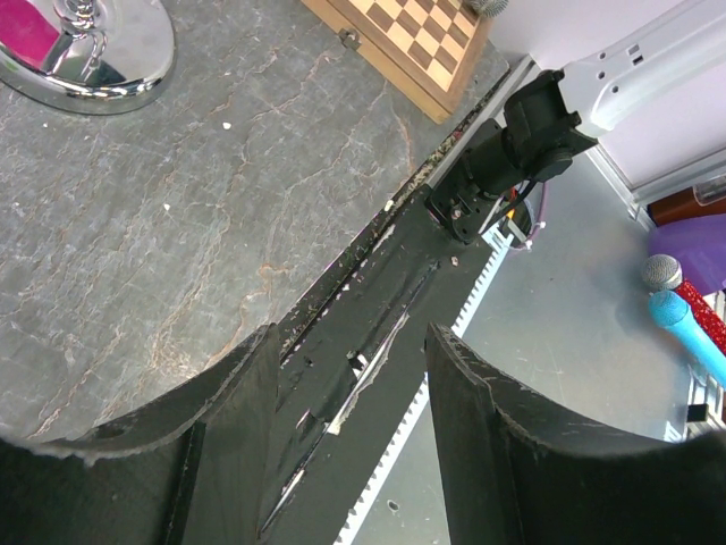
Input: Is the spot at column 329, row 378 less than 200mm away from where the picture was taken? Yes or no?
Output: No
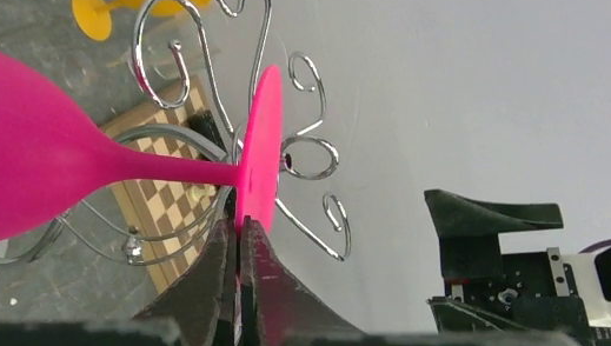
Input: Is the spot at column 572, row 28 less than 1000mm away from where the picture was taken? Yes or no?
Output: Yes
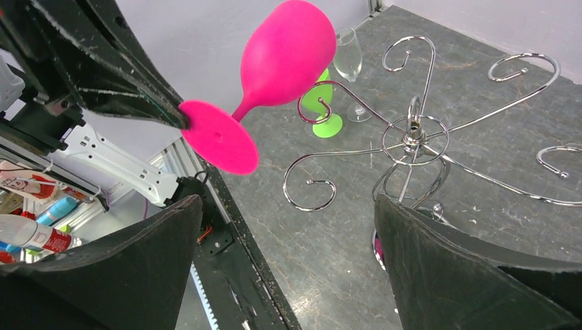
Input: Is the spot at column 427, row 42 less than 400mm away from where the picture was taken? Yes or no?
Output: No
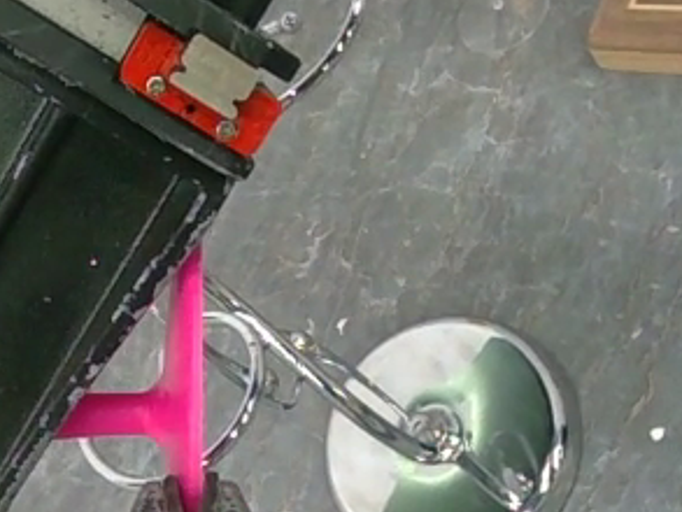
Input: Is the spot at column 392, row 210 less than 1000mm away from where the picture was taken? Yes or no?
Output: Yes
